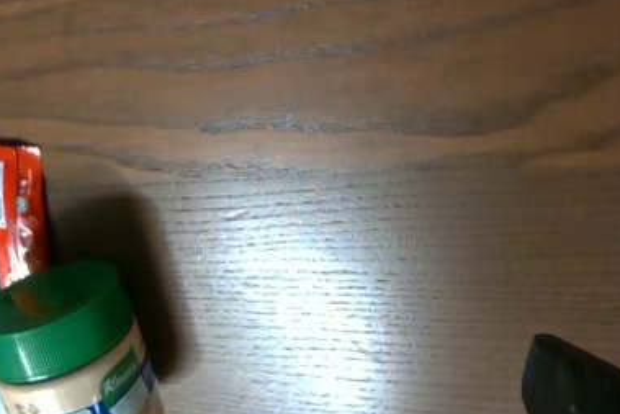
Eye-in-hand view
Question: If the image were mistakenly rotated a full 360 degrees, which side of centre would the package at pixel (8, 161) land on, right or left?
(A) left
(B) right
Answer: A

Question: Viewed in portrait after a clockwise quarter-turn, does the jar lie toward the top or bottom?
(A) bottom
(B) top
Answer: B

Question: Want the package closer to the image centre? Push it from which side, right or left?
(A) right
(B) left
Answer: B

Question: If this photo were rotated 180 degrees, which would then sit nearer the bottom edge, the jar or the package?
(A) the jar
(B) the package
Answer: B

